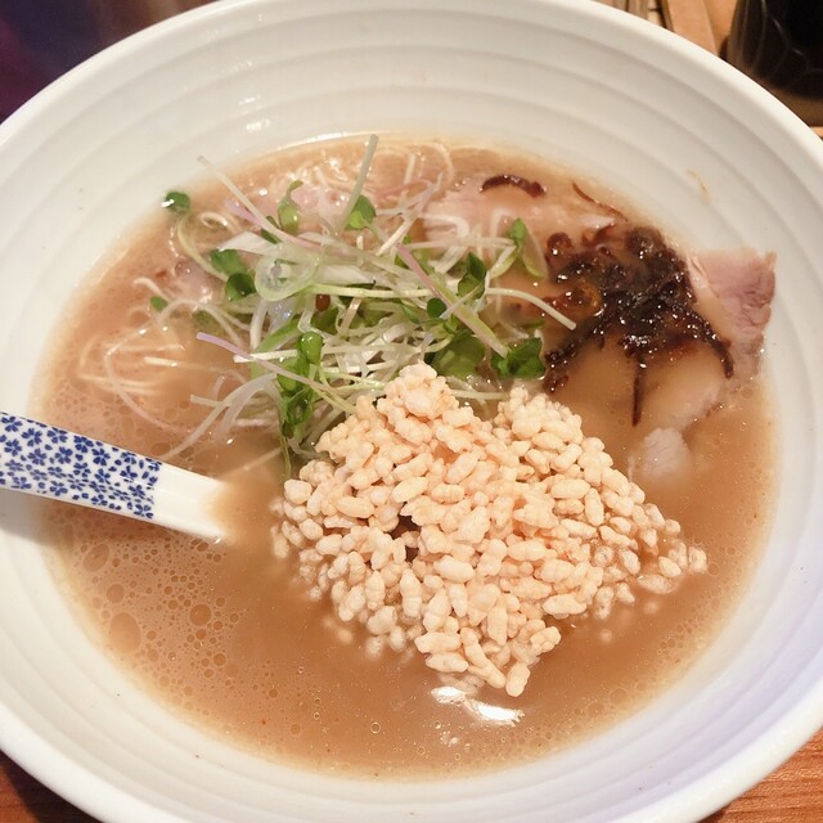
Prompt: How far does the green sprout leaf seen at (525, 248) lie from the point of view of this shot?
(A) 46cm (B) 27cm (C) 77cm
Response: (B) 27cm

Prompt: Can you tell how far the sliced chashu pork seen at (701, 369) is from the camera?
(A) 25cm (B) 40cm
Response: (A) 25cm

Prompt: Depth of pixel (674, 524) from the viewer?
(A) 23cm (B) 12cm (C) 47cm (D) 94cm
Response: (A) 23cm

